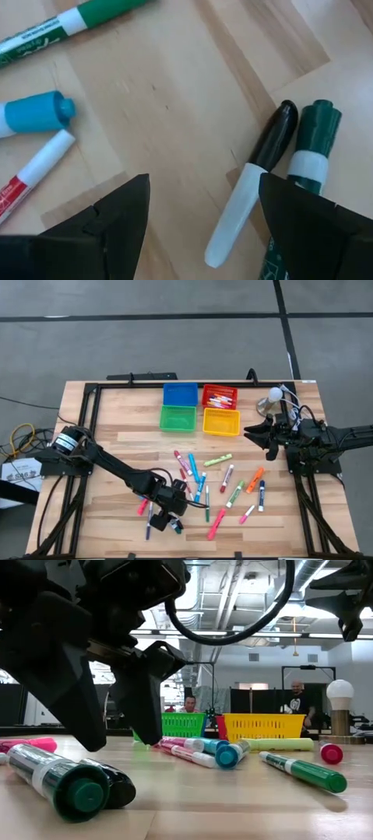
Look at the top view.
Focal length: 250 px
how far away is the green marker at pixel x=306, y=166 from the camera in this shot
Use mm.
116 millimeters.
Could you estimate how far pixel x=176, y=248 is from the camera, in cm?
12.1 centimeters.
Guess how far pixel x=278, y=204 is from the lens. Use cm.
9.0 centimeters.
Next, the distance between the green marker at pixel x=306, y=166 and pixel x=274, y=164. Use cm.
1.4 centimeters.
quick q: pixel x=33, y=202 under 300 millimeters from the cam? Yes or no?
Yes.
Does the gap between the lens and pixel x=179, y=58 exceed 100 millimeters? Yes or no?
Yes.
